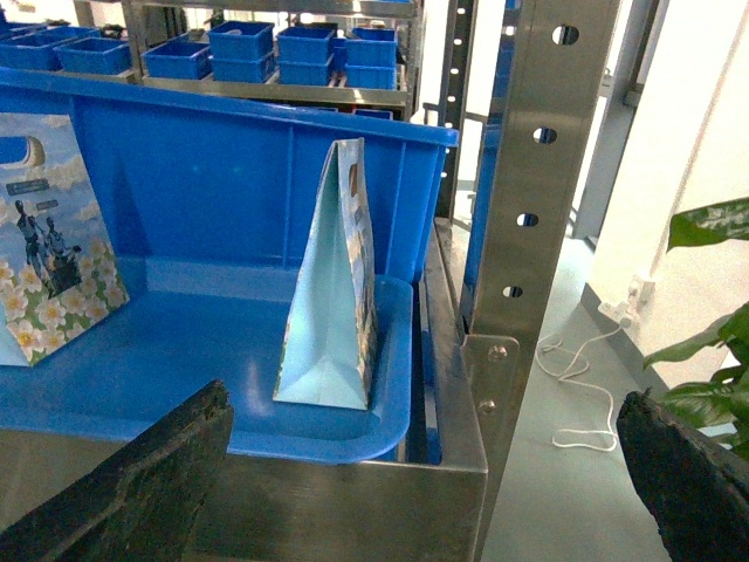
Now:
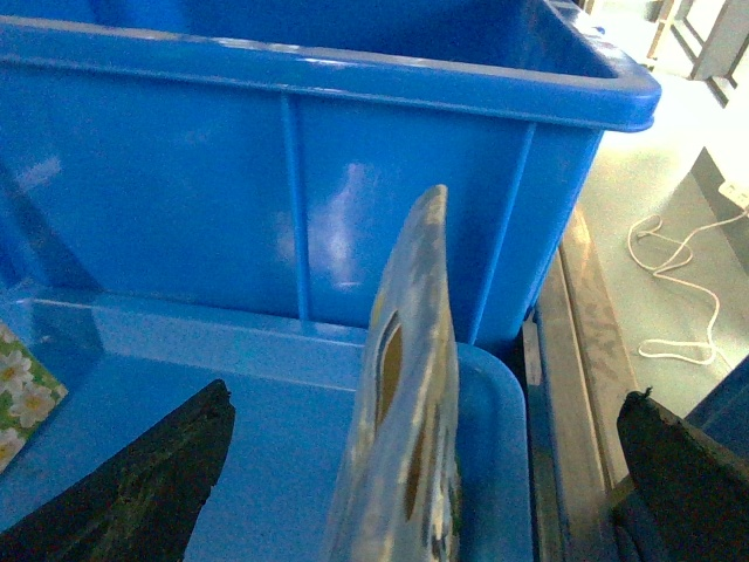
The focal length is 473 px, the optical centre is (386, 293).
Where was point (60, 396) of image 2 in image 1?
[126, 299]
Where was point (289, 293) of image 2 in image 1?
[276, 249]
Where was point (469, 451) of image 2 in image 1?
[382, 318]
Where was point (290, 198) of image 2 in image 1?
[285, 183]
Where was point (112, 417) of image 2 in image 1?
[159, 312]
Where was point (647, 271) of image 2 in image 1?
[554, 377]
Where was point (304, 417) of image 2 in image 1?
[283, 317]
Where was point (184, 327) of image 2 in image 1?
[208, 268]
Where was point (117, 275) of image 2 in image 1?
[167, 240]
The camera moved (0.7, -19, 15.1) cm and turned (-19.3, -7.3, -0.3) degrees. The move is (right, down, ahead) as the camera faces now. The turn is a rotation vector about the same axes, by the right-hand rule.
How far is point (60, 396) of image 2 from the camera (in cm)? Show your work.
In image 1: (126, 299)
Lens distortion: small
Corrected for the turn = (126, 299) rotated by (19.3, 7.3, 0.3) degrees = (189, 137)
Shift in y = 137 - 396 = -259 px
Pixels from centre = 137 - 293 = -156 px
Depth = (focal length × move down - pixels from centre × move ahead) / shift = (473 × (-19) - (-156) × 15.1) / (-259) = (-8987 - (-2355.6)) / (-259) = -6631.4 / (-259) = 25.6 cm
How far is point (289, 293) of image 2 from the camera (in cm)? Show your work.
In image 1: (276, 249)
Lens distortion: small
Corrected for the turn = (276, 249) rotated by (19.3, 7.3, 0.3) degrees = (332, 79)
Shift in y = 79 - 293 = -214 px
Pixels from centre = 79 - 293 = -214 px
Depth = (focal length × move down - pixels from centre × move ahead) / shift = (473 × (-19) - (-214) × 15.1) / (-214) = (-8987 - (-3231.4)) / (-214) = -5755.6 / (-214) = 26.9 cm
